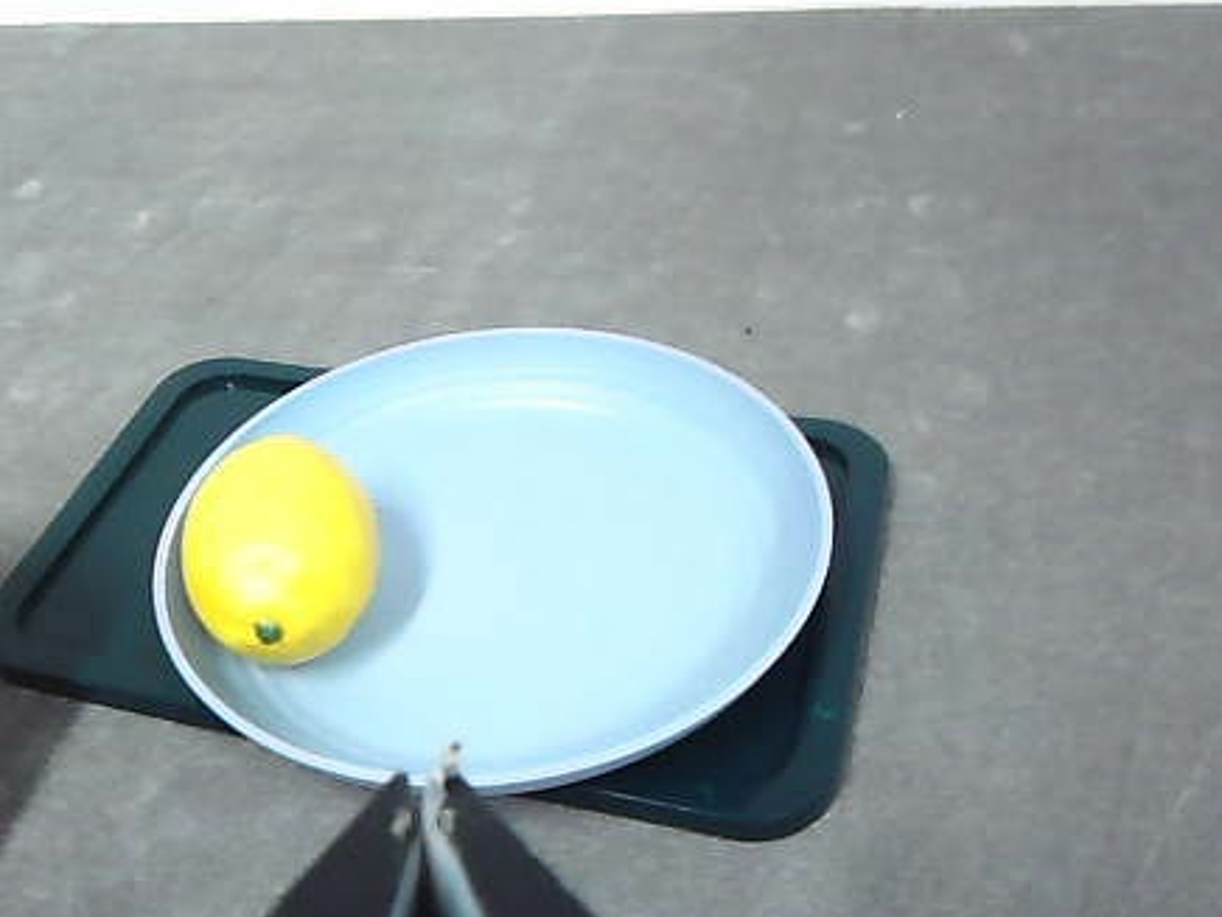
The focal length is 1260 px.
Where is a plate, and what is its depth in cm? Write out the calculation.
Location: (606, 517)
Edge pixels: (155, 560), (825, 560)
Apparent size = 825 - 155 = 670 px
Real size ~ 19.2 cm
Depth = focal length * real size / apparent size = 1260 * 19.2 / 670 = 36.1 cm
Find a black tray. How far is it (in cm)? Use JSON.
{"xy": [71, 621], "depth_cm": 40.9}
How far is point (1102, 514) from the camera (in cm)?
38.1
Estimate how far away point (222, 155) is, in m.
0.646
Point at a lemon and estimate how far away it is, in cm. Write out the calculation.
Location: (281, 525)
Edge pixels: (204, 628), (355, 477)
Apparent size = sqrt((355 - 204)**2 + (628 - 477)**2) = 214 px
Real size ~ 6.1 cm
Depth = focal length * real size / apparent size = 1260 * 6.1 / 214 = 35.9 cm
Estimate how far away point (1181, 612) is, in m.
0.351
